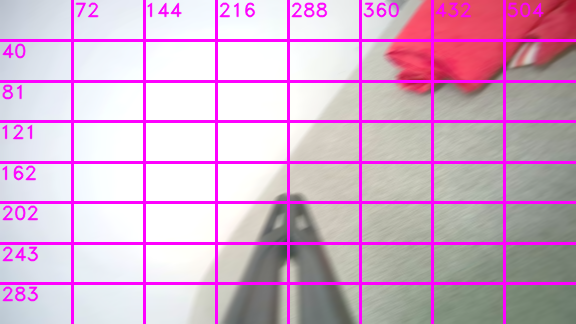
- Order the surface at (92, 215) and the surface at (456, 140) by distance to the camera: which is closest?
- The surface at (456, 140)
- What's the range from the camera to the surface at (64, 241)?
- 59.0 centimetres
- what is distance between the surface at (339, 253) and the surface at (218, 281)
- 40.4 centimetres
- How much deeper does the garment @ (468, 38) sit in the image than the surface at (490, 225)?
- 3.6 centimetres
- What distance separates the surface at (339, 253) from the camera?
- 19.9 centimetres
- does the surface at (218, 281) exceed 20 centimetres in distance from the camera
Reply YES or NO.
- YES
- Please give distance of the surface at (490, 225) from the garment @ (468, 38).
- 12.8 centimetres
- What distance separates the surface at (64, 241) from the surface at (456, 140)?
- 87.9 centimetres
